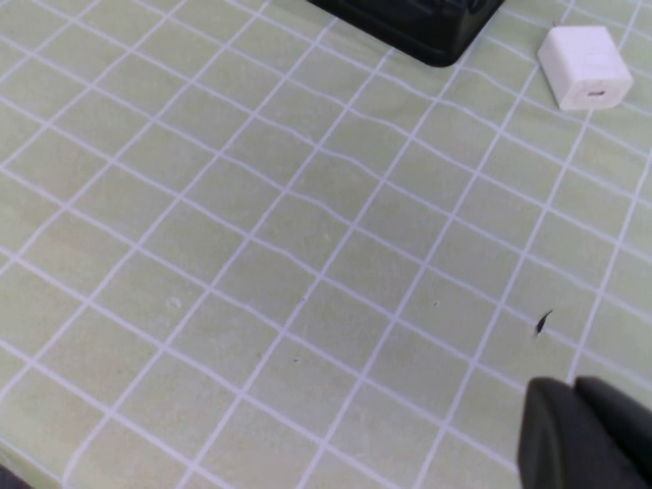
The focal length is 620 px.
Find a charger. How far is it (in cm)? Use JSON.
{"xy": [586, 66], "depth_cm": 42.1}
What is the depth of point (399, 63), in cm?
44.0
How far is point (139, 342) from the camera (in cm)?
31.5
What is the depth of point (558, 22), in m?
0.485
